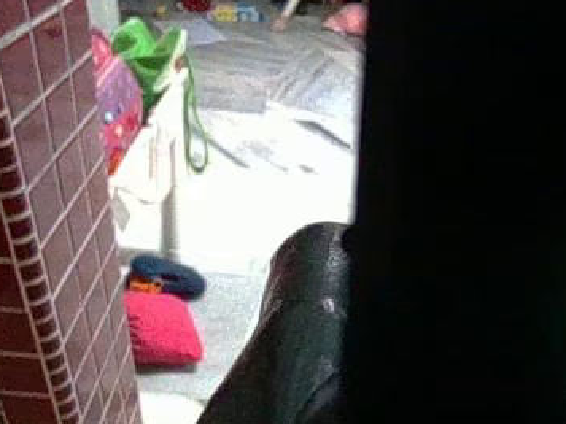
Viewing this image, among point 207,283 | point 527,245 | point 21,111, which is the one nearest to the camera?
point 527,245

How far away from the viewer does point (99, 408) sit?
0.66 metres

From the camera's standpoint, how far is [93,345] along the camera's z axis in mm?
626

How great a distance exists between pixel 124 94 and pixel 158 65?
0.15 m

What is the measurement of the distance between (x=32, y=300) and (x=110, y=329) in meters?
0.18

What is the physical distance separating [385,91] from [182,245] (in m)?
1.21

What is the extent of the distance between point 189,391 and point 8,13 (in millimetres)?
730

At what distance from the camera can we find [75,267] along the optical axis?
0.57 metres

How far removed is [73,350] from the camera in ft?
1.90

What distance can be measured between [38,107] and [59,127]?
38 mm

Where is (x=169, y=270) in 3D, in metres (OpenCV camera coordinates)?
(-0.203, 0.107, 1.183)

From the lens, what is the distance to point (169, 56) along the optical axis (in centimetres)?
98.0

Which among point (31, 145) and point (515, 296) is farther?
point (31, 145)

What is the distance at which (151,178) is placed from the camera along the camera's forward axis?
922mm

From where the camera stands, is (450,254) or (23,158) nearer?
(450,254)

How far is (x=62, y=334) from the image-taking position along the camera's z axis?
55.1 cm

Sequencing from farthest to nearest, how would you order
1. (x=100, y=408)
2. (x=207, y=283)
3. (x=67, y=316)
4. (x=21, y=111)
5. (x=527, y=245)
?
1. (x=207, y=283)
2. (x=100, y=408)
3. (x=67, y=316)
4. (x=21, y=111)
5. (x=527, y=245)

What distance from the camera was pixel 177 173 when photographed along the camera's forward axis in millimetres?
1145

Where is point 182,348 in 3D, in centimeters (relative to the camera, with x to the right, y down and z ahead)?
(-16.1, 22.1, 104.9)

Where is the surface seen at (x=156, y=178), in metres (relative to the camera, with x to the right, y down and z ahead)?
(-0.176, -0.046, 0.933)

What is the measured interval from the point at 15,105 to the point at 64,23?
0.331 feet

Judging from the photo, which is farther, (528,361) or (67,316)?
(67,316)

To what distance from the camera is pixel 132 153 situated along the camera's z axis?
864mm
